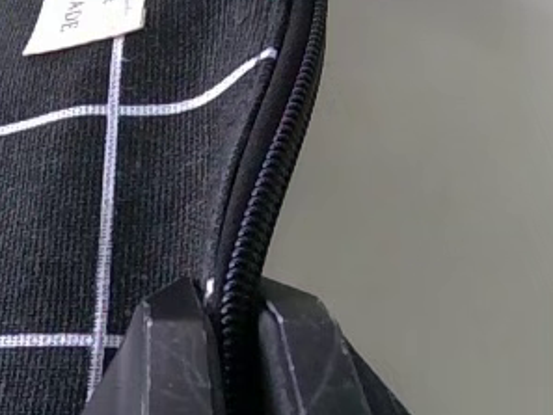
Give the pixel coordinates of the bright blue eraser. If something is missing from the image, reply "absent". absent
